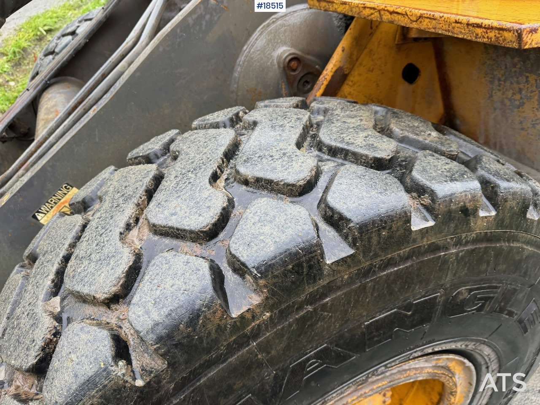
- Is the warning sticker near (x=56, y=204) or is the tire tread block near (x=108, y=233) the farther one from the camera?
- I think the warning sticker.
